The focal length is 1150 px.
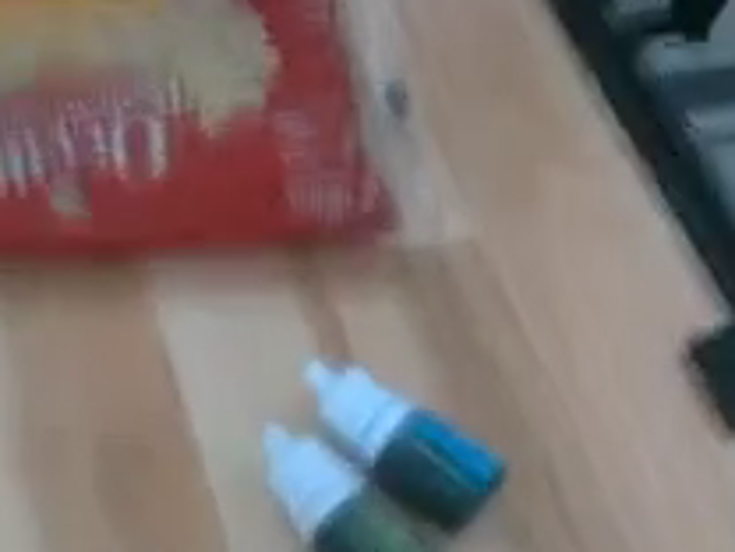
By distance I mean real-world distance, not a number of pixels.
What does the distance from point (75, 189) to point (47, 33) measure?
5.4 centimetres

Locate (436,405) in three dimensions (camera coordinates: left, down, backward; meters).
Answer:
(-0.015, 0.031, -0.283)

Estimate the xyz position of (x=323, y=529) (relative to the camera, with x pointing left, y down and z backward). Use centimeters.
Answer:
(1.0, 5.5, -24.9)

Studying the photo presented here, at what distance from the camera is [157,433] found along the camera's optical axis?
0.855ft

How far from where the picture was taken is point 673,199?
34.1 centimetres

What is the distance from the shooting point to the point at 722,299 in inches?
12.68

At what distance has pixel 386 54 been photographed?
350 millimetres

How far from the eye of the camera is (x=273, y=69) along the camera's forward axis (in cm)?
31.7

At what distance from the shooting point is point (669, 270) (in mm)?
326

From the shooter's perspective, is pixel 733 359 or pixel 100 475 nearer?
pixel 100 475

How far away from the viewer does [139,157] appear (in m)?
0.290

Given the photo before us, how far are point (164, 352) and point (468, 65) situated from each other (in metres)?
0.136

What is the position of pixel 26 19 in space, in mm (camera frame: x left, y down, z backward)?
(93, -70, -309)

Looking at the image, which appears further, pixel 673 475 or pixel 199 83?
pixel 199 83

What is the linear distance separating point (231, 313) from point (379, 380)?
40 mm

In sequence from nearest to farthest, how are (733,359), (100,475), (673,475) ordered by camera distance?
(100,475), (673,475), (733,359)

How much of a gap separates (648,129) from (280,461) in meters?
0.158

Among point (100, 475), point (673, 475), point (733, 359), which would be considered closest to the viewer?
point (100, 475)

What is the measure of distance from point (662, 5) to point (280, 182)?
38.6 centimetres

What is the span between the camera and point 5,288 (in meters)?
0.275

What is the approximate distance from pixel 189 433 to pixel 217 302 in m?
0.038

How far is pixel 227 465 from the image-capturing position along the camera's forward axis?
0.260 meters
